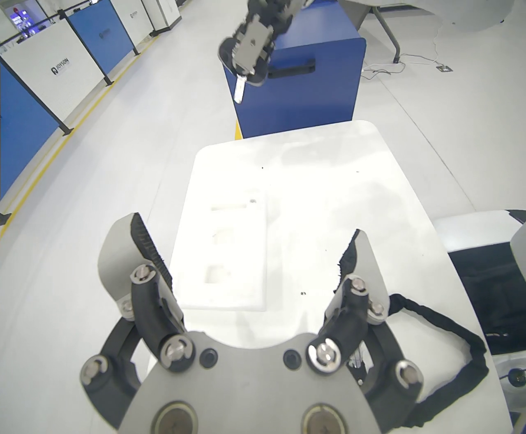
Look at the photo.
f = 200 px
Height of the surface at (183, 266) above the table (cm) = 3
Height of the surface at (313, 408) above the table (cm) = 34
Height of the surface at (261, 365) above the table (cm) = 34
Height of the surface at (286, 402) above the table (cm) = 34
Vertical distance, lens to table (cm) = 41
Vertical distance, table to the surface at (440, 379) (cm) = 0
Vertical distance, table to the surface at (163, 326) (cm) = 34
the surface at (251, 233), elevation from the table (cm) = 3
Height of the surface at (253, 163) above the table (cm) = 0
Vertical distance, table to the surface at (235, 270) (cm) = 3
